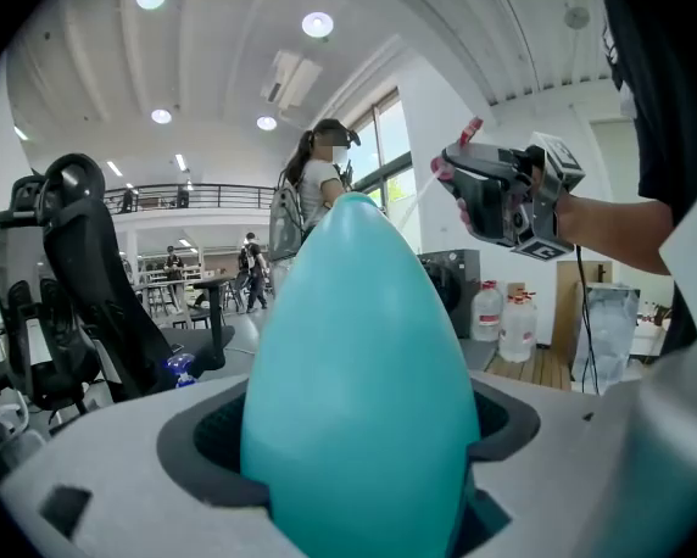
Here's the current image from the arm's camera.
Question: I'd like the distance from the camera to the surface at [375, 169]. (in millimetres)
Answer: Maybe 3475 millimetres.

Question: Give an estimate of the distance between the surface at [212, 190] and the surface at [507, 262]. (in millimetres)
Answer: The distance is about 6932 millimetres.

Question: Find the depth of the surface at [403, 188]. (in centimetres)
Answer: 315 centimetres or so.

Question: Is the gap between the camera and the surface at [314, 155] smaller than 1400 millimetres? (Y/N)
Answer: Y

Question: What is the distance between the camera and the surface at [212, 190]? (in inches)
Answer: Estimated at 178 inches.

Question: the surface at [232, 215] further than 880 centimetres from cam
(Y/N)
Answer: N

